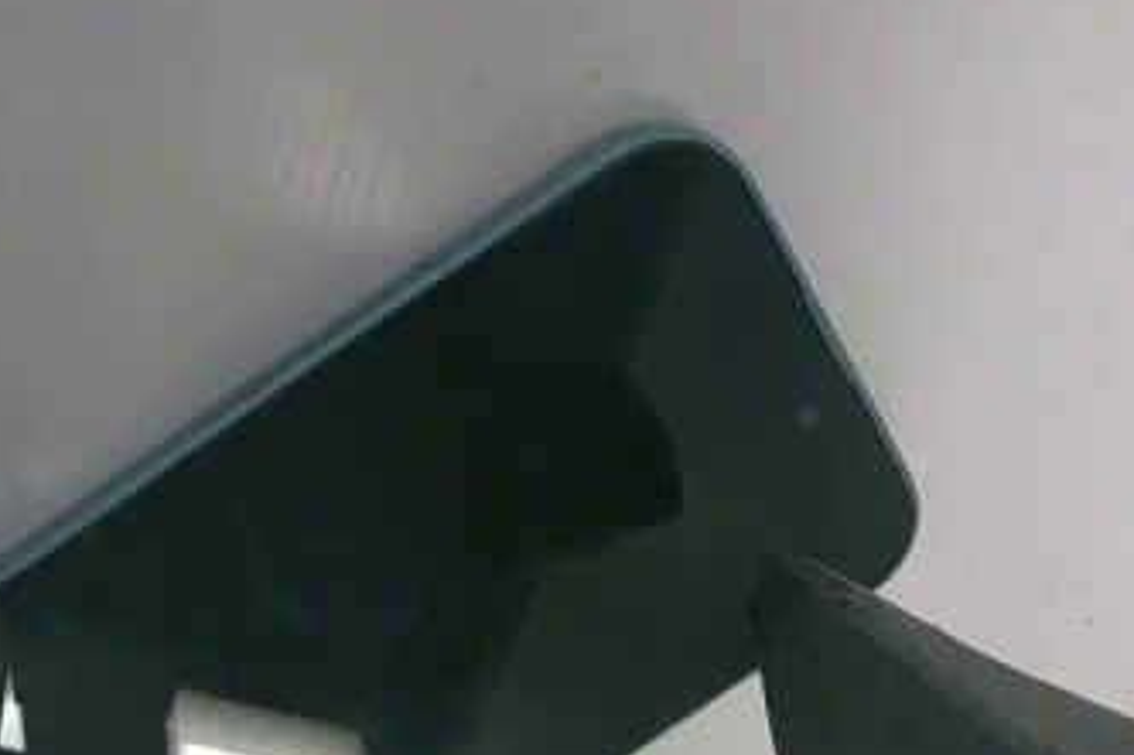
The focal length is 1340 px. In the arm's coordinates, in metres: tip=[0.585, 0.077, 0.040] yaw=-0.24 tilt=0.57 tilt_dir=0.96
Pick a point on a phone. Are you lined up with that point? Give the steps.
Phone: pixel (445, 561)
Going straight down, the gripper lands at: (348, 538)
Offset right in the picture ≈ 0.012 m
Offset up in the picture ≈ -0.004 m
Picture right, in the arm's axes = (cos(yaw), sin(yaw)) = (cos(-0.24), sin(-0.24)) = (0.971, -0.238)
Picture up, in the arm's axes = (-sin(yaw), cos(yaw)) = (0.238, 0.971)
Move = offset right × picture right + offset up × picture up = 0.012 × (0.971, -0.238) + (-0.004) × (0.238, 0.971) = (0.011, -0.007) m
New position = tip + move = (0.585, 0.077) + (0.011, -0.007) = (0.596, 0.070) m
Length of the move = √(0.011² + (-0.007)²) = 0.013 m
Lined up (within 0.02 m)? 0.013 < 0.02, so yes
